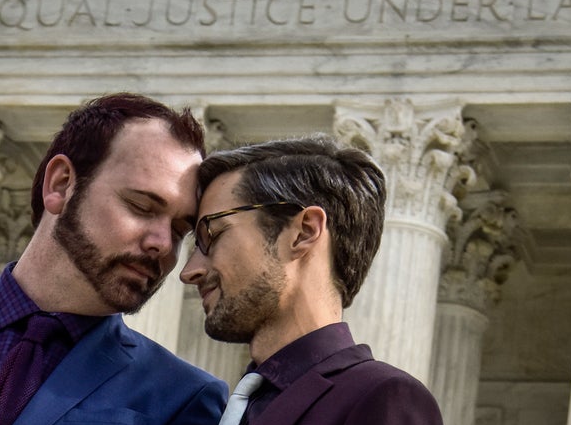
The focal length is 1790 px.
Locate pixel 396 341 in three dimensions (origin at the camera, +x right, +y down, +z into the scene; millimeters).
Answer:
(1135, 1320, 18351)

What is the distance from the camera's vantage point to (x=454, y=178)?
19241 millimetres

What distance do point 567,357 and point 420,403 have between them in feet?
68.1

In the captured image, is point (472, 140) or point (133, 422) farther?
point (472, 140)

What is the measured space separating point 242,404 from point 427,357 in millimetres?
14167

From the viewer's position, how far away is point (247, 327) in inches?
188

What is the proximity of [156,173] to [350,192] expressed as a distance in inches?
22.3

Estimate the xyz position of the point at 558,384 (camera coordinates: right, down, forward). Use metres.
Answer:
(3.74, 2.36, 24.57)

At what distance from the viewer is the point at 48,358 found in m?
4.87

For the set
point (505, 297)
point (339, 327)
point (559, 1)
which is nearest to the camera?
point (339, 327)

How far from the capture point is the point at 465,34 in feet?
62.1

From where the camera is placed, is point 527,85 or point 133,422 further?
point 527,85

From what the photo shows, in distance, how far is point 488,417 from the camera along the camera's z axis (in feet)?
80.3

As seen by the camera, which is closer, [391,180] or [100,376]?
[100,376]

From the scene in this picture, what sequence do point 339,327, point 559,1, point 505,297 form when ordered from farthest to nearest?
point 505,297, point 559,1, point 339,327

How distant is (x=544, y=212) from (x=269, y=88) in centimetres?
422

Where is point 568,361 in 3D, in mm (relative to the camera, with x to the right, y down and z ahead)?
(3883, 2044, 24601)

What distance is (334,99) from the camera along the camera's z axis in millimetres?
19406

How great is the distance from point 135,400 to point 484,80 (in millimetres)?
14434

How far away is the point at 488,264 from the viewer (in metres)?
22.1

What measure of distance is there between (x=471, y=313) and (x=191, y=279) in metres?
17.4

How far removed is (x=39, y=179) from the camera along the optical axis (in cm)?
517

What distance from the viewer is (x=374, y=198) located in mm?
4745
